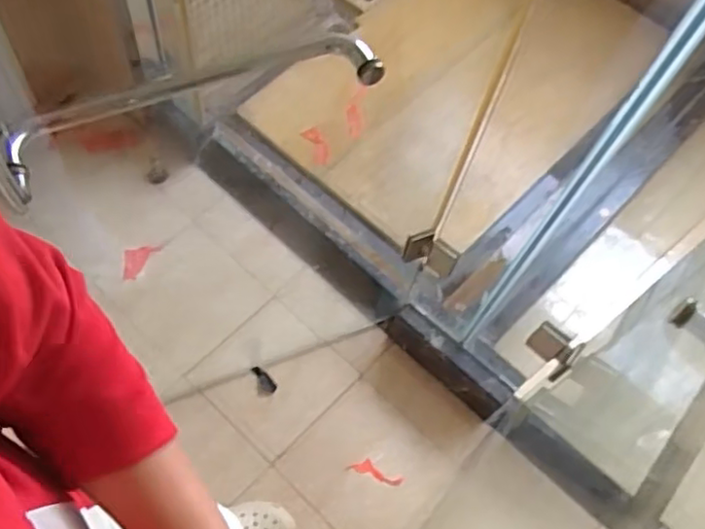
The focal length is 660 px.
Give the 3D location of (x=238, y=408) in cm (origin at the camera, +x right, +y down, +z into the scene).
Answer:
(-24.1, 30.6, 135.0)

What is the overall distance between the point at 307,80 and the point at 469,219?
49.1 cm

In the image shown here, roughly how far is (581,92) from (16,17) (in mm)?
1267

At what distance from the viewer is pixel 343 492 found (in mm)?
1309

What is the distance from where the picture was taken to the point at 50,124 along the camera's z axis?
0.685 meters

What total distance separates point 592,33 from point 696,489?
1.120 m

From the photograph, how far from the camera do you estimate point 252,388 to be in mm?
1363

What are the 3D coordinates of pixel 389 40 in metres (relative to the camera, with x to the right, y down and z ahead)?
(0.080, -0.515, 1.583)

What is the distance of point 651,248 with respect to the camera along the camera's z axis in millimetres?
1664

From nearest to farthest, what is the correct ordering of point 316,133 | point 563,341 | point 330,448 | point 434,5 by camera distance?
point 563,341 → point 330,448 → point 316,133 → point 434,5

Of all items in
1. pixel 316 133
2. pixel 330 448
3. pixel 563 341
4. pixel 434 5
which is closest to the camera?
pixel 563 341

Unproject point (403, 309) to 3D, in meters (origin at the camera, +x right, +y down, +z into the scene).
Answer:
(0.101, 0.094, 1.349)

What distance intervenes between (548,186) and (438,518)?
2.633 ft

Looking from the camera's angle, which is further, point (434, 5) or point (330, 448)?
point (434, 5)

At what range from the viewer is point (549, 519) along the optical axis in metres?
1.306

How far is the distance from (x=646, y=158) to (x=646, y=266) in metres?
0.251

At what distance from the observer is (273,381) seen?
136.9cm

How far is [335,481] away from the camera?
1313mm

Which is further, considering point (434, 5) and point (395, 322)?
point (434, 5)

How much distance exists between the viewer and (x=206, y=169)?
144.9 cm

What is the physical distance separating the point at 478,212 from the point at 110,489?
4.214 ft

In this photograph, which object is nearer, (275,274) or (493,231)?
(275,274)

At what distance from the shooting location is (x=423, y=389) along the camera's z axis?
1393 mm
